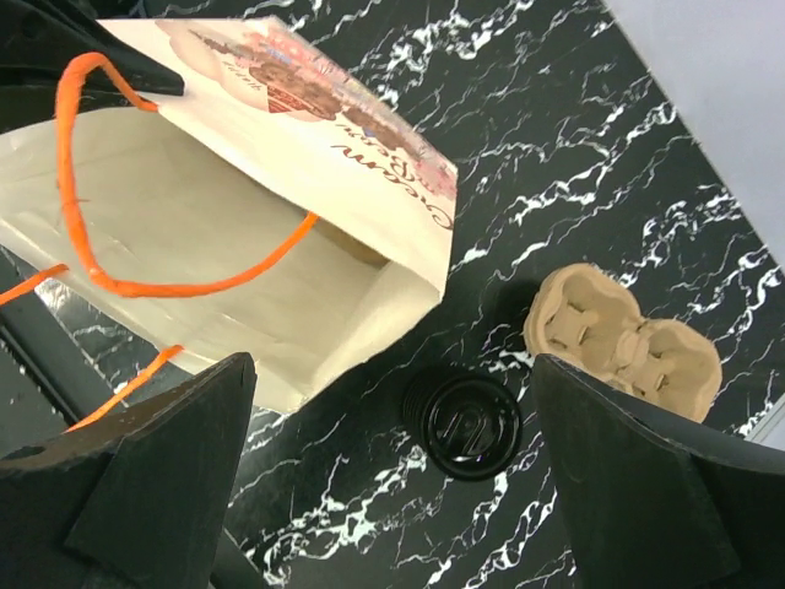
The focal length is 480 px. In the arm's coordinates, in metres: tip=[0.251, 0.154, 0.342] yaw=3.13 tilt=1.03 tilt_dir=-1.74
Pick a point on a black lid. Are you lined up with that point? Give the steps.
Black lid: pixel (461, 416)
Spot straight below the gripper: (310, 365)
Offset right in the image ≈ 0.124 m
Offset up in the image ≈ -0.045 m
Image right, in the arm's axes = (cos(yaw), sin(yaw)) = (cos(3.13), sin(3.13)) = (-1.000, 0.012)
Image up, in the arm's axes = (-sin(yaw), cos(yaw)) = (-0.012, -1.000)
Move = offset right · image right + offset up · image up = 0.124 · (-1.000, 0.012) + (-0.045) · (-0.012, -1.000) = (-0.123, 0.046) m
Target = tip + move = (0.251, 0.154) + (-0.123, 0.046) = (0.128, 0.200) m
Distance to move = √((-0.123)² + 0.046²) = 0.131 m
Lined up (within 0.02 m)? 0.131 ≥ 0.02, so no
